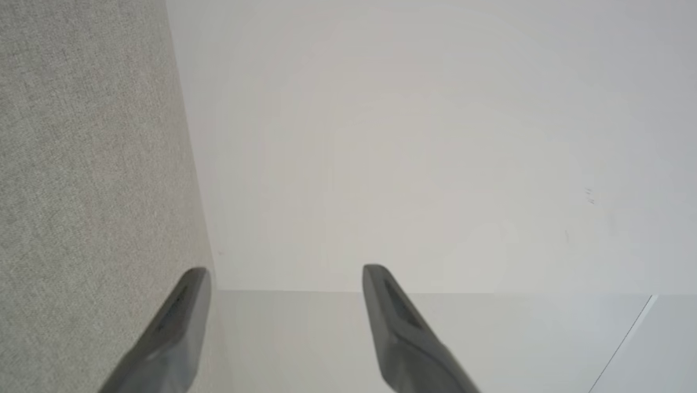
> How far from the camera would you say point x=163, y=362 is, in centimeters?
I'd say 7.0 centimeters.
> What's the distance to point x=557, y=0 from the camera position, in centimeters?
I'd estimate 53.8 centimeters.
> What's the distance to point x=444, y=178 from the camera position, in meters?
The camera is 0.679 meters from point x=444, y=178.
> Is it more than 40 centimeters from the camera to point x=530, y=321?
Yes
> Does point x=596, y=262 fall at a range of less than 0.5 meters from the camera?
No
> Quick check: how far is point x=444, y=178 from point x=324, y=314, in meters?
0.411 meters
